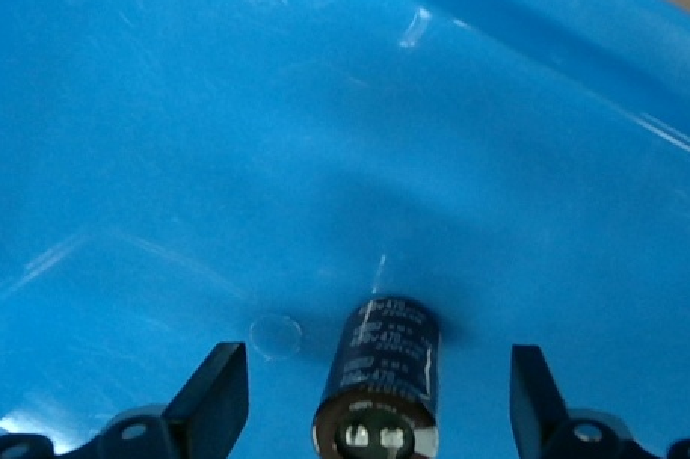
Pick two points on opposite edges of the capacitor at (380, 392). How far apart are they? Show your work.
Real size ≈ 2.7 cm
Endpoints: (323, 392), (437, 392)
Apparent size = 437 - 323 = 114 px
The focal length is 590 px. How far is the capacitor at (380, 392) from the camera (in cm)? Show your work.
Distance = focal length * real size / apparent size = 590 * 2.7 / 114 = 14.0 cm
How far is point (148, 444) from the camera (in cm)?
10.7
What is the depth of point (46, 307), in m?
0.180
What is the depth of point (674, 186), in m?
0.157
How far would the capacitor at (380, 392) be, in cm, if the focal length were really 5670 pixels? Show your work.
Distance = focal length * real size / apparent size = 5670 * 2.7 / 114 = 134.3 cm
